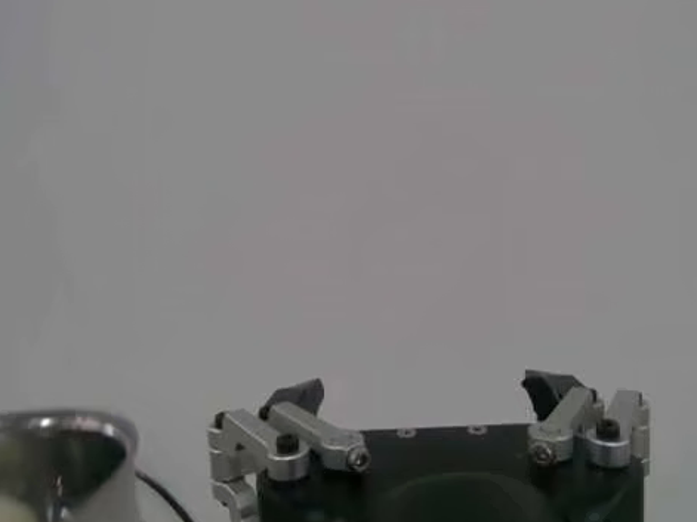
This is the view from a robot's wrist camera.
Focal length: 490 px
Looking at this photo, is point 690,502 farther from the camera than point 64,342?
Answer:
Nope.
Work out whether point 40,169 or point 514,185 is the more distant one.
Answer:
Point 40,169.
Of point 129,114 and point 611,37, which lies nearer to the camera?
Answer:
Point 611,37.
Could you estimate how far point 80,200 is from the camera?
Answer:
54.9 centimetres.
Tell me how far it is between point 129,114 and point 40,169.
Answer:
12.7 centimetres.
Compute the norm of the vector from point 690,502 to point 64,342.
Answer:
64.2 centimetres.
